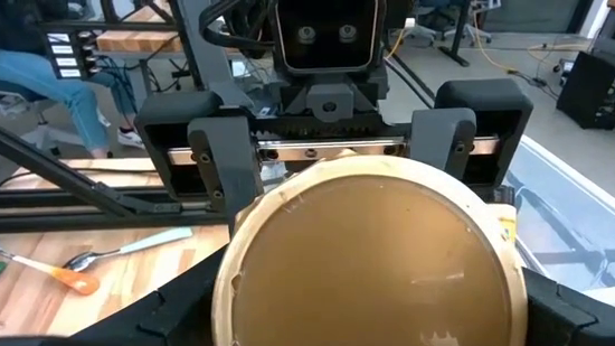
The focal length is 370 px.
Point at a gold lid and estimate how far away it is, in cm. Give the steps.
Pixel: (369, 309)
Edges: (217, 279), (521, 279)
Size in pixels = 521 − 217 = 304 px
Real size ≈ 5.8 cm
Depth = focal length × real size ÷ size in pixels = 370 × 5.8 ÷ 304 = 7.1 cm
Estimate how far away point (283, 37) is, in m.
0.162
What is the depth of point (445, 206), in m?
0.070
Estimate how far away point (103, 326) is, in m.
0.060
